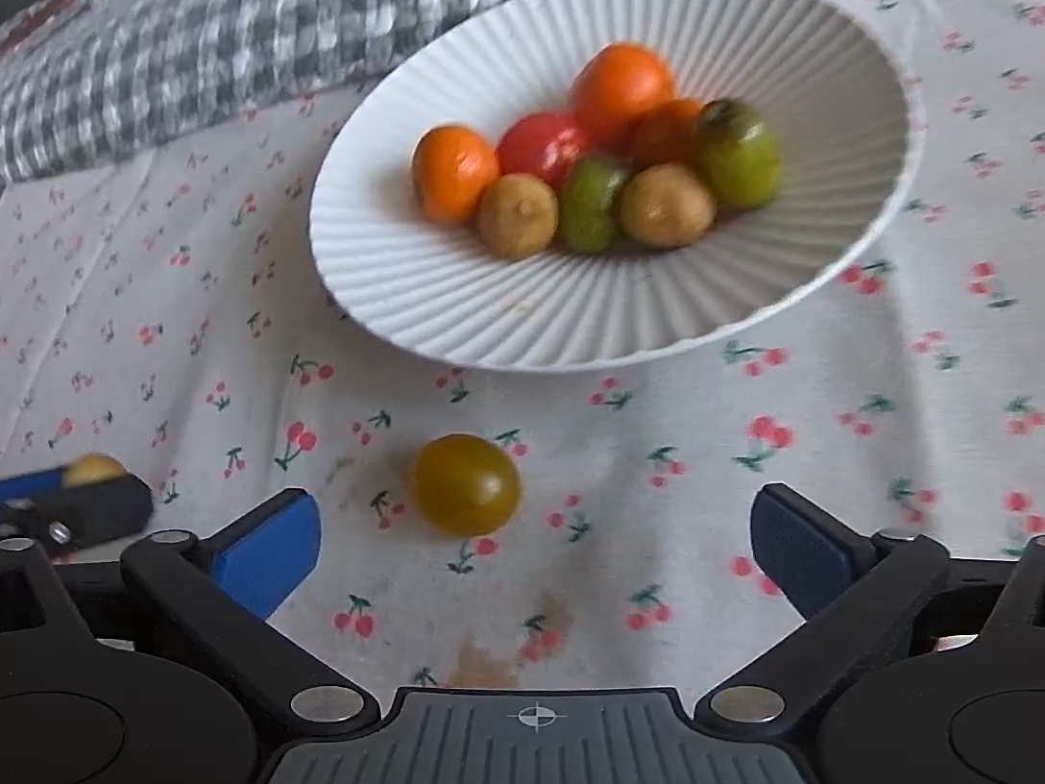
The real-world width of the yellow-green tomato near <467, 485> is close to 3 cm.
A string stretched from the brownish stain near <486, 663> to the yellow-green tomato near <467, 485> would measure 5 cm.
